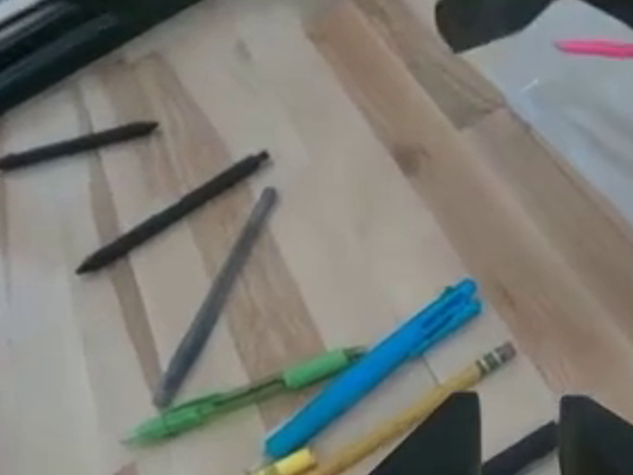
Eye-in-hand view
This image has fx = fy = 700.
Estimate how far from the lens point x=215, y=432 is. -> 382 mm.
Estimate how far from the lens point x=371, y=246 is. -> 413 mm.
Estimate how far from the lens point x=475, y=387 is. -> 335 mm.
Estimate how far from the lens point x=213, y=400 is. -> 386 mm.
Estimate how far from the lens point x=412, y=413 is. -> 337 mm.
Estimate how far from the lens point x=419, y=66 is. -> 487 mm.
